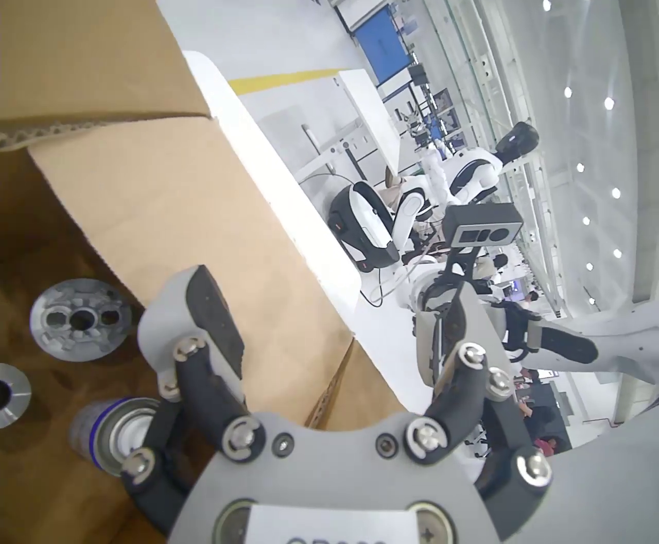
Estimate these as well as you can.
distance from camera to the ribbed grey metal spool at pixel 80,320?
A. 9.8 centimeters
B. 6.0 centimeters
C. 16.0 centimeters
C. 16.0 centimeters
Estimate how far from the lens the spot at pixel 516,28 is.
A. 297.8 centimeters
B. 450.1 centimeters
B. 450.1 centimeters
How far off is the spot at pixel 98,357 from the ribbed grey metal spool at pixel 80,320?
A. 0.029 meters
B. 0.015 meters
A. 0.029 meters
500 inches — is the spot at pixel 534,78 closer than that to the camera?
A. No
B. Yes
B. Yes
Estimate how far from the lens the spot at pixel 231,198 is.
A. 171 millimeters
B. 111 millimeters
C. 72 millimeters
A. 171 millimeters
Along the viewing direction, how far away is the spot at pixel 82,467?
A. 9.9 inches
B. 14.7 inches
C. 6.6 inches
C. 6.6 inches
